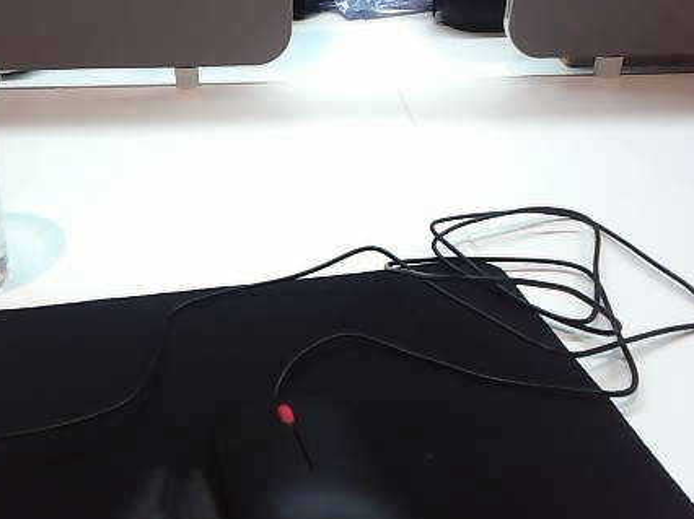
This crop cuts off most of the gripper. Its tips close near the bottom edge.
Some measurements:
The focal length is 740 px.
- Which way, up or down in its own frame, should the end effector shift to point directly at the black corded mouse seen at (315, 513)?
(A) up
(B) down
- (B) down
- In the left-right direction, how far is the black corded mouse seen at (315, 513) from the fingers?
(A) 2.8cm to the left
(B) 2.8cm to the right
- (B) 2.8cm to the right
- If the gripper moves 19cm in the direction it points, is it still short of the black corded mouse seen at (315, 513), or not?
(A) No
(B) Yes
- (A) No
